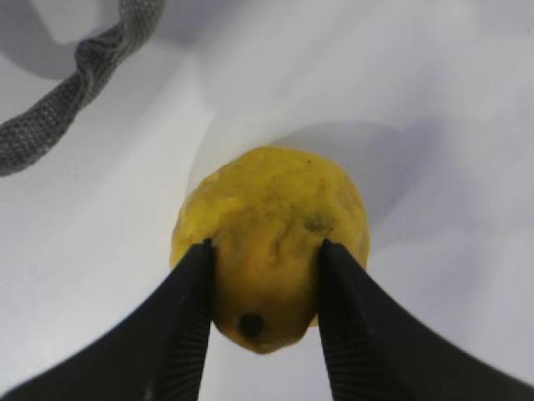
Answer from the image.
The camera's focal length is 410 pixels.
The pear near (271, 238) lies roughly 0.012 metres from the fingertips.
